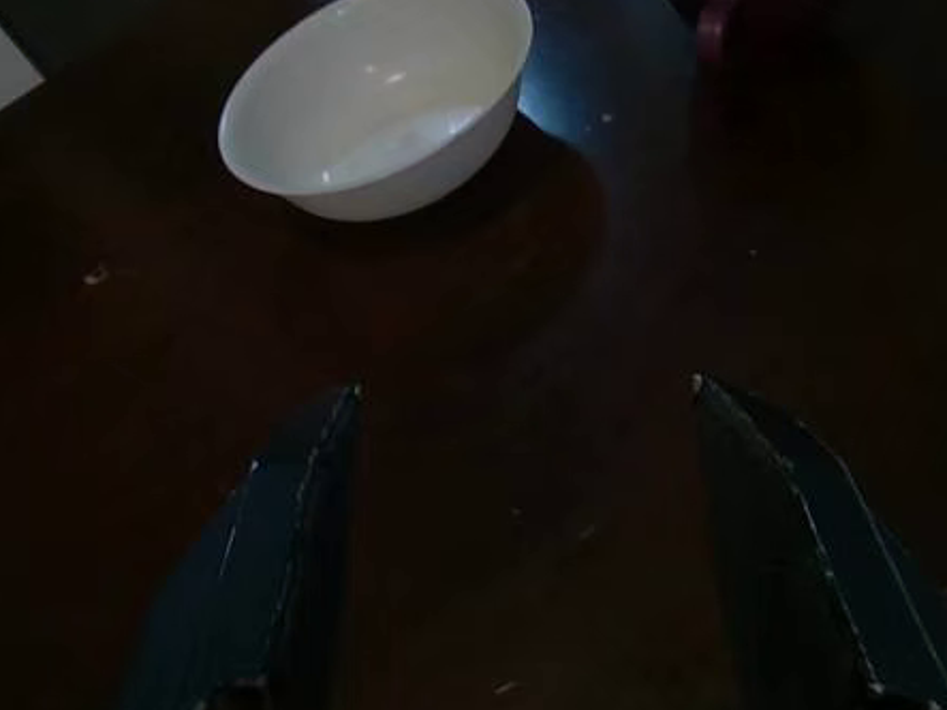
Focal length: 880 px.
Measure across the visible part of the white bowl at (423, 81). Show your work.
Real span ≈ 14.2 cm
Endpoints: (236, 175), (530, 28)
Span in the image = √((530 − 236)² + (175 − 28)²) = 329 px
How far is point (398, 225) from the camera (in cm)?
39.2
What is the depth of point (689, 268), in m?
0.327
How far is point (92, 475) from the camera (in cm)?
35.8
